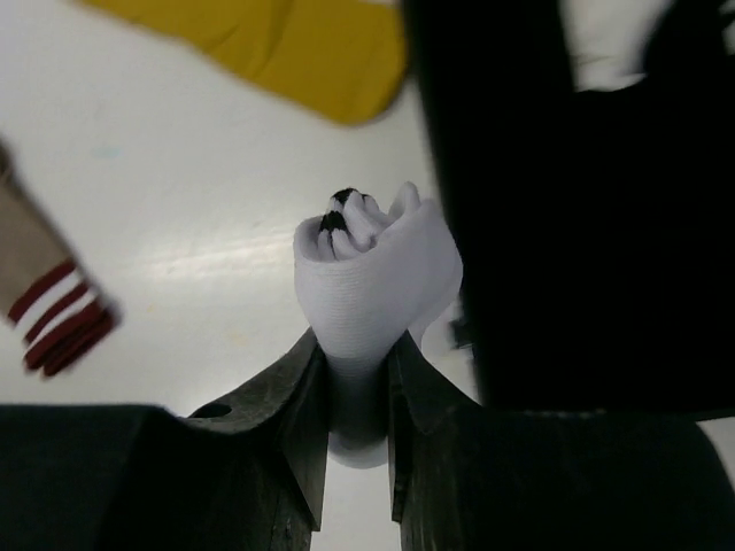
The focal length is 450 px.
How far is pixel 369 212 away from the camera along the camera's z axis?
0.126 meters

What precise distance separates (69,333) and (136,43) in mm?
214

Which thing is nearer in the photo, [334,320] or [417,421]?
[417,421]

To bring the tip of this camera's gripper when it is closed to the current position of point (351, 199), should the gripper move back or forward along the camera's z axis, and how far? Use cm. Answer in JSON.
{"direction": "back", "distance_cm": 2.4}

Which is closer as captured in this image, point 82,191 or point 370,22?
point 370,22

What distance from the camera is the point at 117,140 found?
1.067ft

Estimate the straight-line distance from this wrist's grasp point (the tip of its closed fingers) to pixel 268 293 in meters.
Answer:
0.185

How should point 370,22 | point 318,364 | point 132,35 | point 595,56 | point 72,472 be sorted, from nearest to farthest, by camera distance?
point 72,472, point 318,364, point 595,56, point 370,22, point 132,35

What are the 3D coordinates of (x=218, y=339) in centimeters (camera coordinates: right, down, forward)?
(-11.5, 4.8, 32.7)

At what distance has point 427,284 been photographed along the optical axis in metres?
0.126

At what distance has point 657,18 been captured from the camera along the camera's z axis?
0.245 m

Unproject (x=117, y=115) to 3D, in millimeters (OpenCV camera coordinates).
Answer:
(-188, -115, 324)

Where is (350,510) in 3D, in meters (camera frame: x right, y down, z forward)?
(-0.019, 0.171, 0.325)

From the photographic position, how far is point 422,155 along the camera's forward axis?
0.298 meters

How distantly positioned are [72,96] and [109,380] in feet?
0.698

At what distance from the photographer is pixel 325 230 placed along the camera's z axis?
4.66 inches

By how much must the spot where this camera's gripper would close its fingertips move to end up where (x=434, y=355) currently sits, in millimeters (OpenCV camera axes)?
(44, 37, 157)

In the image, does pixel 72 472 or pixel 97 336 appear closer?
pixel 72 472

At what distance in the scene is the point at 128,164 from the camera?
0.326 m

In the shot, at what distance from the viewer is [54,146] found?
0.332 m

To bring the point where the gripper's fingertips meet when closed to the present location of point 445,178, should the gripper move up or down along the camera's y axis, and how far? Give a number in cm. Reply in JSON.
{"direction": "up", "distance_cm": 7.5}

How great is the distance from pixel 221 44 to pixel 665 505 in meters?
0.347

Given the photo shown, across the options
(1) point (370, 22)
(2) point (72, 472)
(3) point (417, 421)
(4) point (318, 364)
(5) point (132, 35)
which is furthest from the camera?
(5) point (132, 35)

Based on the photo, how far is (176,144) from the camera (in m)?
0.320

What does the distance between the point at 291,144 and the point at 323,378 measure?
0.796ft

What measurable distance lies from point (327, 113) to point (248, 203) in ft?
0.272

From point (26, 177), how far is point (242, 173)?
0.172 meters
